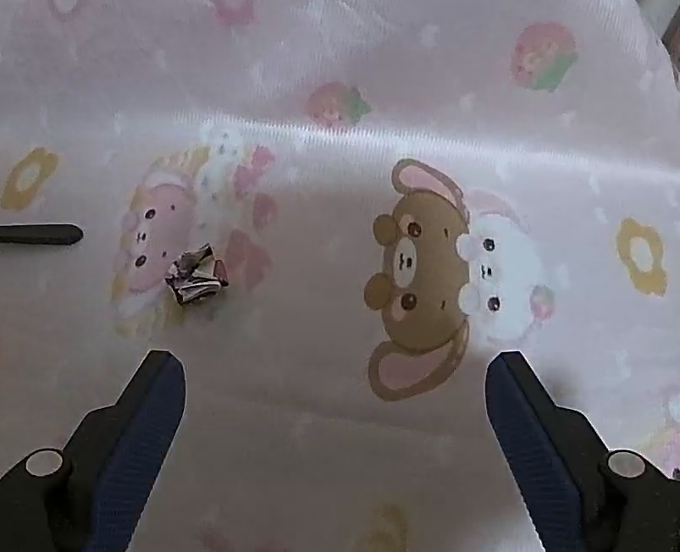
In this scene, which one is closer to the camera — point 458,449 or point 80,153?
point 458,449

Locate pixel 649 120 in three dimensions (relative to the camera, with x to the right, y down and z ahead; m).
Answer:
(0.127, -0.060, 0.178)

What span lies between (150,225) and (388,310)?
0.10 m

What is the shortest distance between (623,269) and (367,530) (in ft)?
0.44

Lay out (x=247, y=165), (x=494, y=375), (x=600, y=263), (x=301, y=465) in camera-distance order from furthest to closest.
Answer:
(x=247, y=165)
(x=600, y=263)
(x=301, y=465)
(x=494, y=375)

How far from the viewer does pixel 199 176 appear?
20.2cm

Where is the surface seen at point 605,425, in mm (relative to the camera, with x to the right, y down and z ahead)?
(86, 51, 150)

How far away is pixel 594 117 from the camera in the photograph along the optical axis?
7.18 inches

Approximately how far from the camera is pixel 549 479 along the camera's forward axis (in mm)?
81

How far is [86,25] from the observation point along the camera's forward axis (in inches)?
6.91

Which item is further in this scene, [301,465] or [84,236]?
[84,236]

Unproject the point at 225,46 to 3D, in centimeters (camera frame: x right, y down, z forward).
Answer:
(-4.4, -8.7, 18.3)

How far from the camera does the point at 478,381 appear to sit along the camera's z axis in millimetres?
160

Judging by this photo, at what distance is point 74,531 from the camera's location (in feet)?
0.21

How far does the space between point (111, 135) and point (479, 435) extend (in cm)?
19.3

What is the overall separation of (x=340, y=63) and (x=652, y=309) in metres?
0.15

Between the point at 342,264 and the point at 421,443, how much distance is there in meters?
0.07

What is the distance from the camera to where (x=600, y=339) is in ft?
0.55

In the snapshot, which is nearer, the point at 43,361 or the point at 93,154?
the point at 43,361

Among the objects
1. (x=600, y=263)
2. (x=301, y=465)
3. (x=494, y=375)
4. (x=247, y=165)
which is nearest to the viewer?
(x=494, y=375)

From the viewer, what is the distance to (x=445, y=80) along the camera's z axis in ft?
0.59

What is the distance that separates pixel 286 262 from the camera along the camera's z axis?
18.2cm

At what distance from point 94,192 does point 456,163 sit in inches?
5.93
